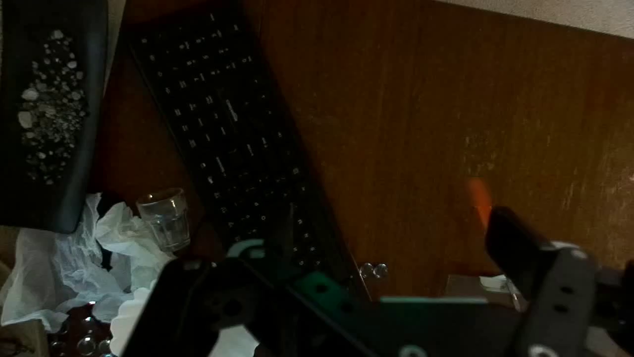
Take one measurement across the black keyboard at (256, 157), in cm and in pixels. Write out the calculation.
True span ≈ 13.3 cm
Edges: (194, 184), (298, 139)
Apparent span = √((298 − 194)² + (184 − 139)²) = 113 px
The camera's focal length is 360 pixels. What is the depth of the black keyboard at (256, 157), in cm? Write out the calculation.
Distance from the camera = focal length × true span / apparent span = 360 × 13.3 / 113 = 42.4 cm
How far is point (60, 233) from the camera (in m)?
0.393
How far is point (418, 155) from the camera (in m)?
0.480
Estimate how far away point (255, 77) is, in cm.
42.7
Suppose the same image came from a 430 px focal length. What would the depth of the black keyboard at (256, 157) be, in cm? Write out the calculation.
Distance from the camera = focal length × true span / apparent span = 430 × 13.3 / 113 = 50.6 cm
